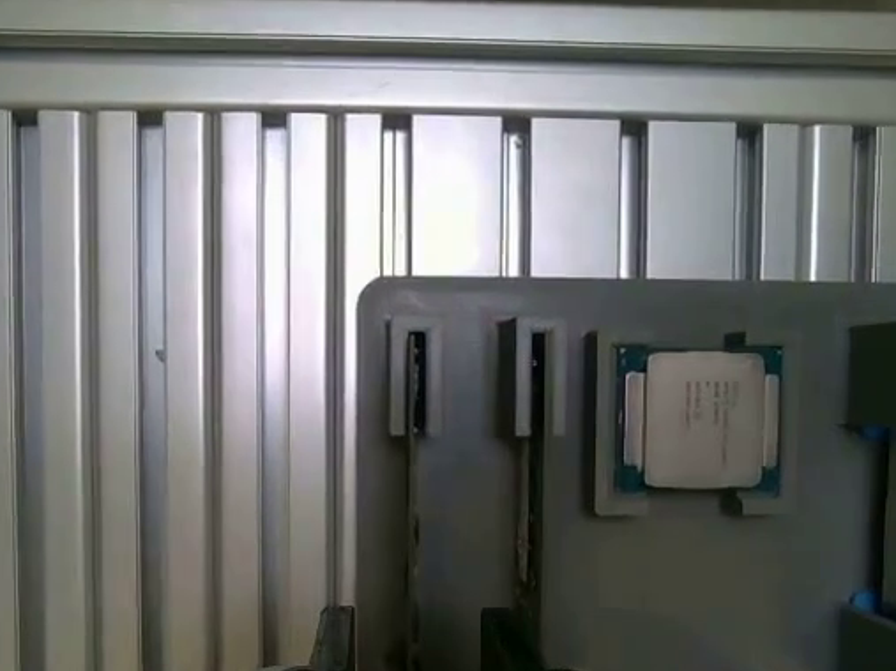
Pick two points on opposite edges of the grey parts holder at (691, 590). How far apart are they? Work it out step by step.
Real size: about 17.2 cm
Opposite edges: (359, 542), (872, 542)
Size in the image = 872 - 359 = 513 px
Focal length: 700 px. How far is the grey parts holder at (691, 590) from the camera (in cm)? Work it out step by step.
Distance from the camera = focal length * real size / size in the image = 700 * 17.2 / 513 = 23.5 cm
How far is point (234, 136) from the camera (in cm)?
22.7
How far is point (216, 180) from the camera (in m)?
0.228
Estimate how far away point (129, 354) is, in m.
0.229
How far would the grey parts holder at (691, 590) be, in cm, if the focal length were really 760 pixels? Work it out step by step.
Distance from the camera = focal length * real size / size in the image = 760 * 17.2 / 513 = 25.5 cm
